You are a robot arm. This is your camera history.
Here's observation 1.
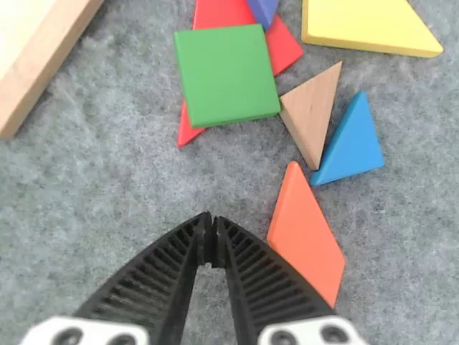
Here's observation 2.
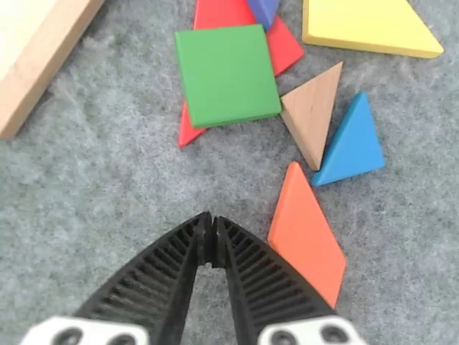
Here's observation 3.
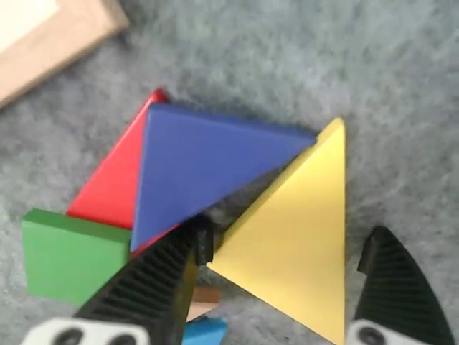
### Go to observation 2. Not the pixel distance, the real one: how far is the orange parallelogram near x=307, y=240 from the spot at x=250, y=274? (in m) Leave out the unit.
0.043

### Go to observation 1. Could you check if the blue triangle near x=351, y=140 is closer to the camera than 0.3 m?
yes

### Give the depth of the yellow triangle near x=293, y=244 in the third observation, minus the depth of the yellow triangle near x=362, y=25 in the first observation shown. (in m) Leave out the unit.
-0.036

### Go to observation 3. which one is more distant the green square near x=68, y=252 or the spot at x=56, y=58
green square near x=68, y=252

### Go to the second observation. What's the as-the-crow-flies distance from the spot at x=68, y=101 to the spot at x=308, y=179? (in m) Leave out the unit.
0.104

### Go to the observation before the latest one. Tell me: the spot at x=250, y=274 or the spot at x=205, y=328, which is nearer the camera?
spot at x=250, y=274

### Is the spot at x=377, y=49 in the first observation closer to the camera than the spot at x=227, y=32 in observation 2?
no

